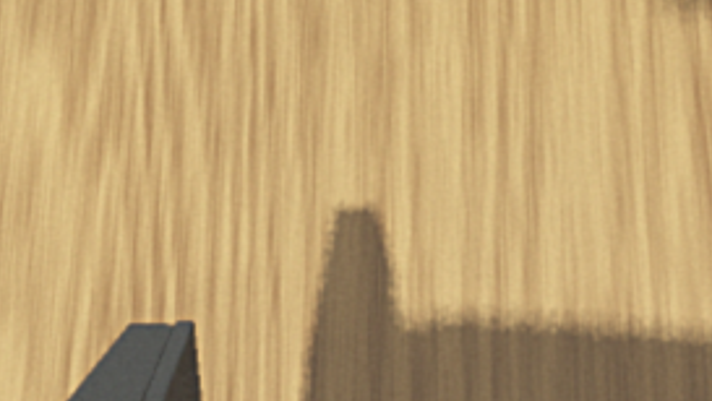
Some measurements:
Question: Estimate the camera's range to the surface at [554, 204]. Answer in mm.
Answer: Roughly 239mm

Question: Along the viewing direction, how far away is the surface at [24, 290], in mm?
Answer: Roughly 264mm

Question: In this picture, how far from the camera is the surface at [640, 201], in mm?
Answer: Roughly 235mm

Question: Determine the distance from the surface at [640, 201] to the surface at [369, 238]. Answer in mm.
Answer: Roughly 46mm

Question: Please tell me the depth of the surface at [230, 217] as seen from the camera. Answer in mm.
Answer: Roughly 256mm

